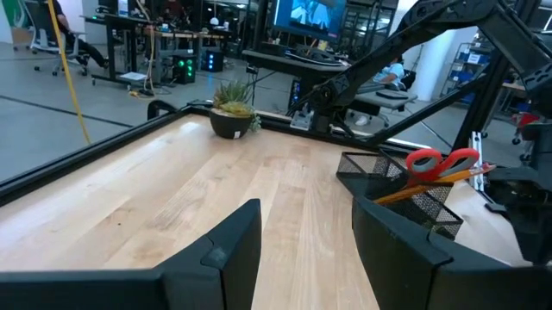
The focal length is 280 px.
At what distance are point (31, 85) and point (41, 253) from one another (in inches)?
161.36

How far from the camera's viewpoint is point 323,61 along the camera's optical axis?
4.322ft

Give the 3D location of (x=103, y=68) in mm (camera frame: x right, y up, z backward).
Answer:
(-2594, 1327, -4110)

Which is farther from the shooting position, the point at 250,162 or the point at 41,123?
the point at 41,123

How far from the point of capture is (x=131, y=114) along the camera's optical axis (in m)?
2.907

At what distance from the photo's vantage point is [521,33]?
415 mm

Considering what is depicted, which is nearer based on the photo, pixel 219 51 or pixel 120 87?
pixel 120 87

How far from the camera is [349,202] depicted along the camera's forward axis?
0.471 metres

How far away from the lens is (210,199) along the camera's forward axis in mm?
412

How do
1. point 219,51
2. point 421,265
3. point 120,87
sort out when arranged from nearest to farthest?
point 421,265 → point 120,87 → point 219,51

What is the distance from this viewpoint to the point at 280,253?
33.3 cm

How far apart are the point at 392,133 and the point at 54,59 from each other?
17.625ft

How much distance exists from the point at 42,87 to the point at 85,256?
4038mm

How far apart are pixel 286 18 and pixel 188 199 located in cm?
115.3

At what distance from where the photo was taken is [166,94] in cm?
344.4

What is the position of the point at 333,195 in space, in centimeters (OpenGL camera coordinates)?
(9.5, -6.6, -48.3)

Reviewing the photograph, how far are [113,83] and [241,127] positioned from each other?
402.7 cm

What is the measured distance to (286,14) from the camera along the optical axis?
128.4 centimetres

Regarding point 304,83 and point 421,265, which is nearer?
point 421,265

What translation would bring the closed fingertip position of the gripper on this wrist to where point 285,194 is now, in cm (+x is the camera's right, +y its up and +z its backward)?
(0.2, -4.2, -35.3)

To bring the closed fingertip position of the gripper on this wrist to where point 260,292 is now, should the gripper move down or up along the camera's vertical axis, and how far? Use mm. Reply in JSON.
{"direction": "down", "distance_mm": 116}

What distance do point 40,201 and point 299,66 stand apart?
3.617 feet

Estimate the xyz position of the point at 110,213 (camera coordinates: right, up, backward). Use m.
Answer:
(-0.209, -0.069, -0.345)

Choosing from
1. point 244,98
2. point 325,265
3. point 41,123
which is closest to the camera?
point 325,265

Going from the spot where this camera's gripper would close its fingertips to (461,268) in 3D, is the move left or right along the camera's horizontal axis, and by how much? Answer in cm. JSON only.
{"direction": "right", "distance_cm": 2.6}

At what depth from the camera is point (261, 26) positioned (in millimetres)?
1335

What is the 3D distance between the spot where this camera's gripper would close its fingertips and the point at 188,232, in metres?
0.269
